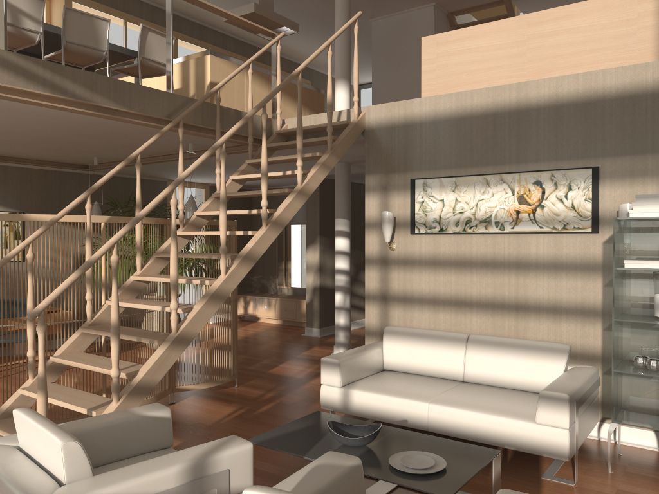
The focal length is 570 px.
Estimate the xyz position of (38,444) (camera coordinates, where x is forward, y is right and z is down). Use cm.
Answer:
(228, -116, 79)

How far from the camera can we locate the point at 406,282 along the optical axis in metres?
5.10

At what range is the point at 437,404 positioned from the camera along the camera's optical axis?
3.76 meters

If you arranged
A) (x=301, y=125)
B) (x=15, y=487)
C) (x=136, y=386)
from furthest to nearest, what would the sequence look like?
1. (x=301, y=125)
2. (x=136, y=386)
3. (x=15, y=487)

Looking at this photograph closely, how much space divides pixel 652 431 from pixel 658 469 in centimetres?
42

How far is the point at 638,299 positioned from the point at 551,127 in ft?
4.71

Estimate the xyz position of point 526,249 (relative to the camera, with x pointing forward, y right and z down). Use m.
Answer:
(4.49, 1.55, 0.02)

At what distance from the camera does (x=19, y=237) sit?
7.20 metres

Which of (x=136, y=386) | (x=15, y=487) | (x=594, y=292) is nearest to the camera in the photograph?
(x=15, y=487)

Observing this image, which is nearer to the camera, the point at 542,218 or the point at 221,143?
the point at 221,143

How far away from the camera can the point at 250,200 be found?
10.6 m

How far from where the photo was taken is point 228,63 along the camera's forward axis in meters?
6.76

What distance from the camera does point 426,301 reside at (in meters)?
4.99

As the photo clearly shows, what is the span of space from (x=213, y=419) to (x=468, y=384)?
2.05 meters

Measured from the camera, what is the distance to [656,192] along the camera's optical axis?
397 cm

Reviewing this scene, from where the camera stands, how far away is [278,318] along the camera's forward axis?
31.5 ft

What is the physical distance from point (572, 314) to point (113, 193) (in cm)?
651

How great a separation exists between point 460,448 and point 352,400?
109 cm

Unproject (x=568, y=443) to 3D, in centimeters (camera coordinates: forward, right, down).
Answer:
(327, 137, 113)

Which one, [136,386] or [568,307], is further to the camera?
[568,307]

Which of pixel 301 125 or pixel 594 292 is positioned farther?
pixel 301 125

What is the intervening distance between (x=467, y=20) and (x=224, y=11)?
5.98 meters

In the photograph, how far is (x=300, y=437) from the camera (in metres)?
3.35
